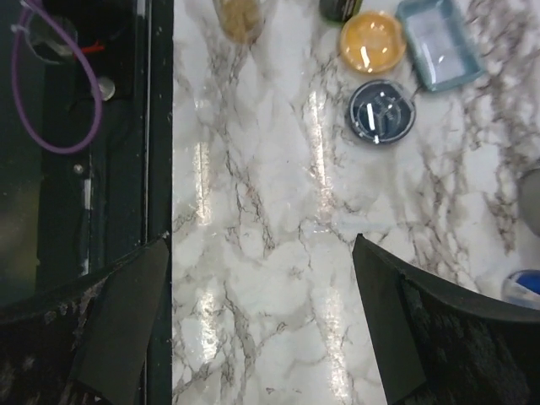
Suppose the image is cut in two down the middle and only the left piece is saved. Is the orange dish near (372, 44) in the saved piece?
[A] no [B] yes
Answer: [A] no
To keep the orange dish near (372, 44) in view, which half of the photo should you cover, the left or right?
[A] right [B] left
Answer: [B] left
